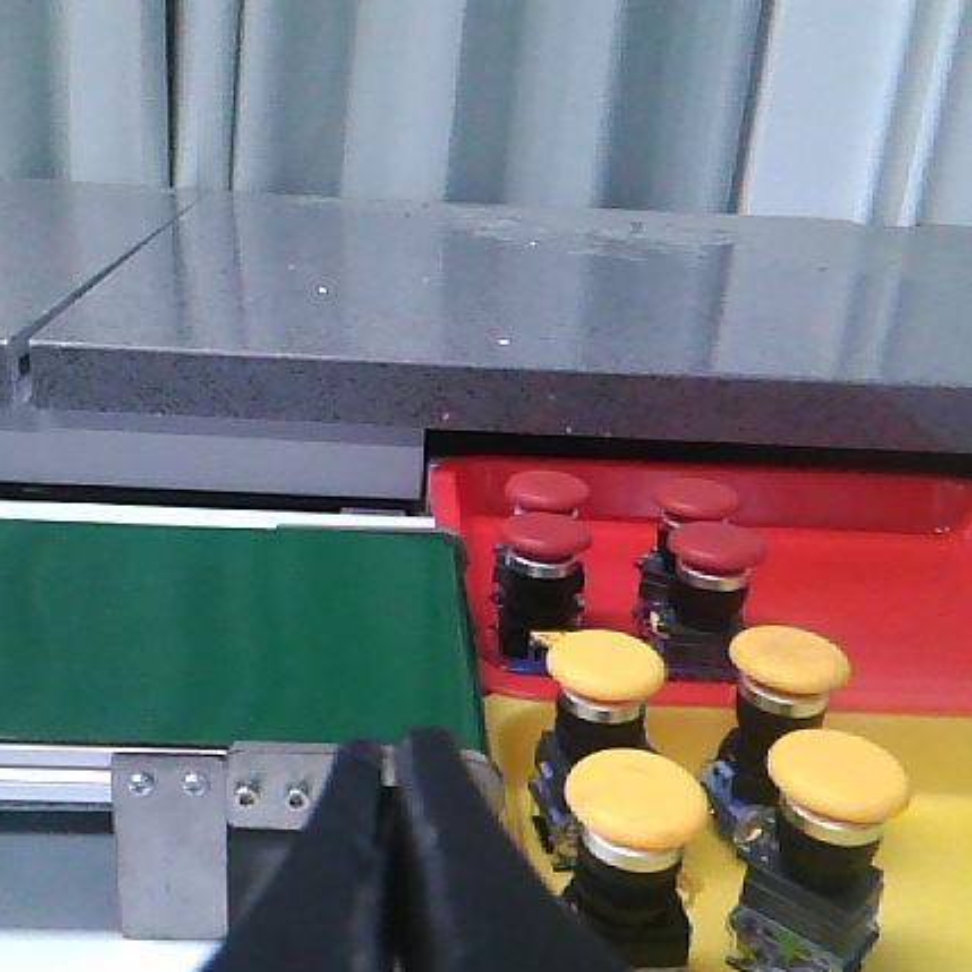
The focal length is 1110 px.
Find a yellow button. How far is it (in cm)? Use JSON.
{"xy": [603, 667], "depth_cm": 36.1}
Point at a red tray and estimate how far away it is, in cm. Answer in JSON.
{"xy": [961, 601], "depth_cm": 57.2}
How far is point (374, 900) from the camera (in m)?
0.082
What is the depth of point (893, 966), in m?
0.349
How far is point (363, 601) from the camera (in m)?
0.409
